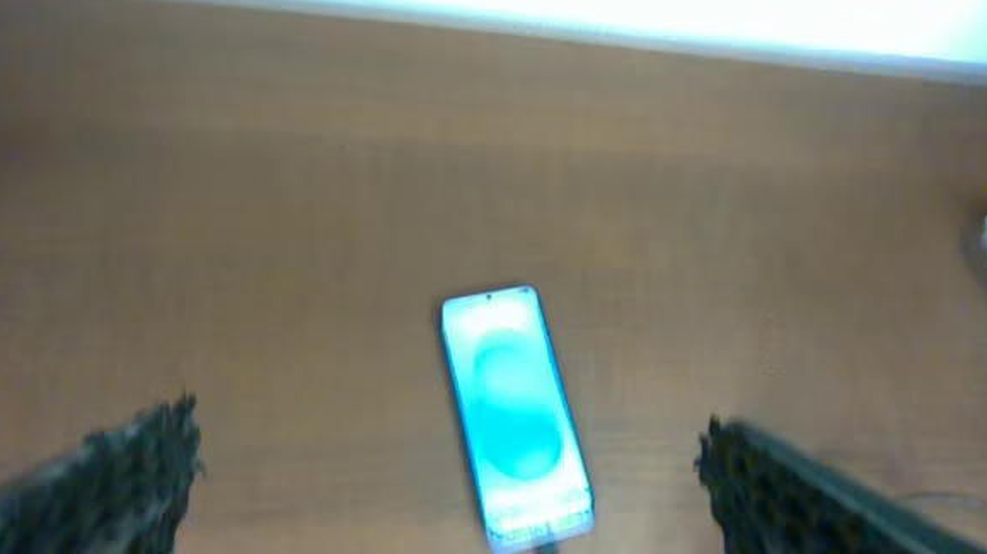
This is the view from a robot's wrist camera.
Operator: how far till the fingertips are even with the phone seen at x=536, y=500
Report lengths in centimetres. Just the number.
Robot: 17.8
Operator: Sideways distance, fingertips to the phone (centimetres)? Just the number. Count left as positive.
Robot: -5.0
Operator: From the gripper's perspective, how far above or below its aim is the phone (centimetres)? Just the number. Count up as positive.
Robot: -23.1
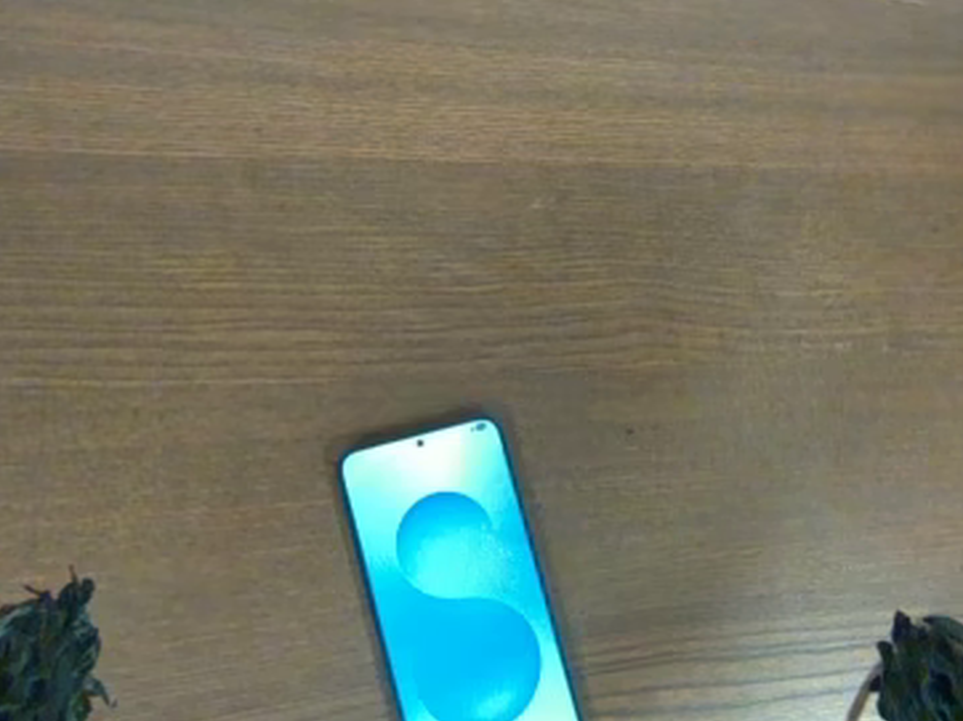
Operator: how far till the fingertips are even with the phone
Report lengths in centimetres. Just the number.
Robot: 19.7
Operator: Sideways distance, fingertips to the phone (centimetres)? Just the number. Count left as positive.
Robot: 0.9
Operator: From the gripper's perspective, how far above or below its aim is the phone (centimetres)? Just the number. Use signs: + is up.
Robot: -21.8
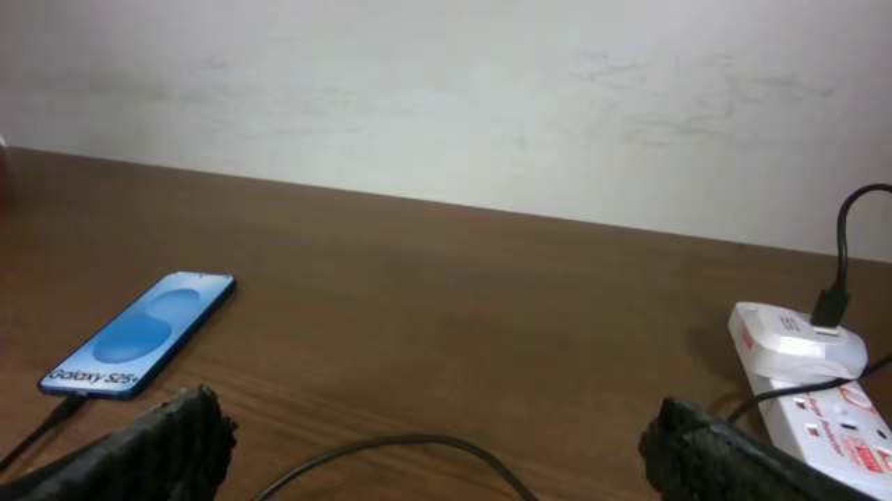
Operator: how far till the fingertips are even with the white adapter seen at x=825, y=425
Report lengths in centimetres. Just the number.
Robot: 14.0
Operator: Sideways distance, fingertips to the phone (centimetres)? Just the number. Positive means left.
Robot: 24.9
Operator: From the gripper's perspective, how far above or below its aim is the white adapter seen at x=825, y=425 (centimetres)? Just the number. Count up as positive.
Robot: -14.6
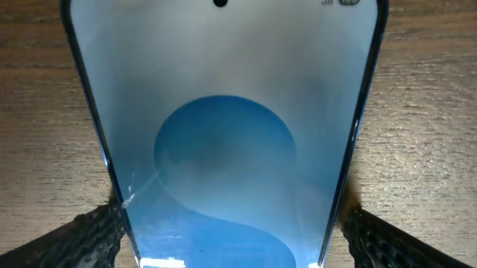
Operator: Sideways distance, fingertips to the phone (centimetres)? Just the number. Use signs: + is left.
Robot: 0.3
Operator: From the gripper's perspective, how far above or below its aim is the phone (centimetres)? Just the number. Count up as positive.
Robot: 5.5
